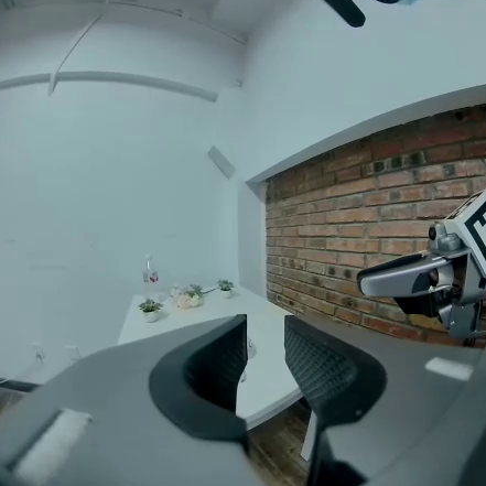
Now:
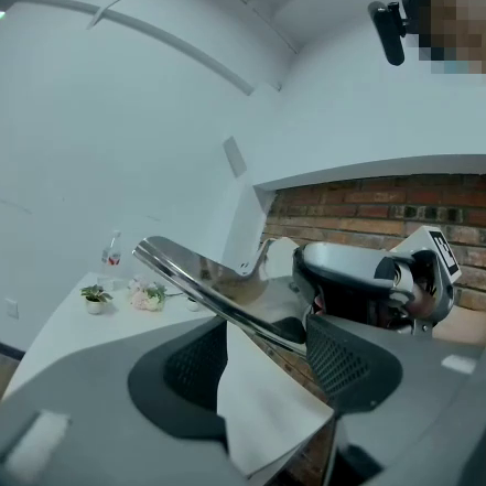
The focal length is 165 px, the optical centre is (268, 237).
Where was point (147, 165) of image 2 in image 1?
[151, 195]
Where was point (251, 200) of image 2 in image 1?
[247, 194]
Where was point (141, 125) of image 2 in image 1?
[133, 163]
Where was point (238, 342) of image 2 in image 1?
[268, 310]
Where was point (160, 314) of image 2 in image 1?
[201, 308]
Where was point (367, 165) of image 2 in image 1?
[330, 139]
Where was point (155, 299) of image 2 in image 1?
[196, 297]
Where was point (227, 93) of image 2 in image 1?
[195, 107]
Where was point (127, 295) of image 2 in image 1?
[172, 302]
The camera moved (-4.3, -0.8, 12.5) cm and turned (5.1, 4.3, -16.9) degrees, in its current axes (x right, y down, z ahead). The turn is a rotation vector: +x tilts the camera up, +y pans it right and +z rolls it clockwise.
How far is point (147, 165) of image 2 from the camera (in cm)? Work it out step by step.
In image 1: (151, 195)
Lens distortion: too large to triangulate
Estimated depth ≈ 69.1 cm
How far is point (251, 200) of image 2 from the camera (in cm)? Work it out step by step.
In image 1: (247, 194)
Lens distortion: small
Corrected for the turn = (247, 194) rotated by (-5.1, -4.3, 16.9) degrees = (246, 203)
Shift in x = 246 − 251 = -5 px, too small to triangulate
Estimated depth ≈ 93.4 cm
